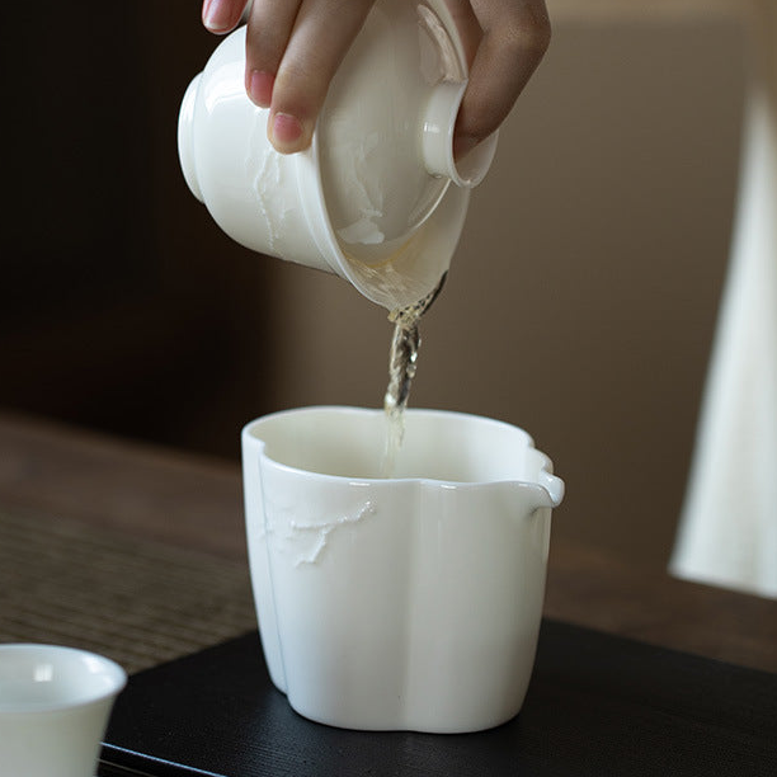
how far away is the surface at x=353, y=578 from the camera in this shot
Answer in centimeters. Estimated at 62.8 cm.
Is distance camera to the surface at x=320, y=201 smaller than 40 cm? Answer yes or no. no
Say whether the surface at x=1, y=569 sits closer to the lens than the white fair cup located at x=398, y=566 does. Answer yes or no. no
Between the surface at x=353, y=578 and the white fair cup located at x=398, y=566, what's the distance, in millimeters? Close to 13 mm.
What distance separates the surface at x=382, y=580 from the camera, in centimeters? Its depth is about 62.7 cm.
